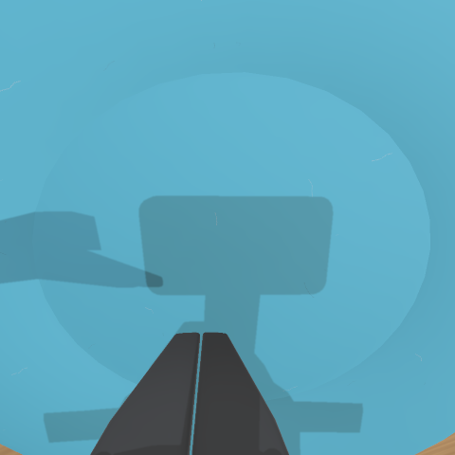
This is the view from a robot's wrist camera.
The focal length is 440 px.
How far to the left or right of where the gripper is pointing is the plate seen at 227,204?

Right by 0.8 cm.

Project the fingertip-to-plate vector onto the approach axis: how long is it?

1.9 cm.

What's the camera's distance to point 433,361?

15.5 cm.

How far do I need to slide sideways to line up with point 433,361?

Right by 7.8 cm.

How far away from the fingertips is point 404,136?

7.8 cm.

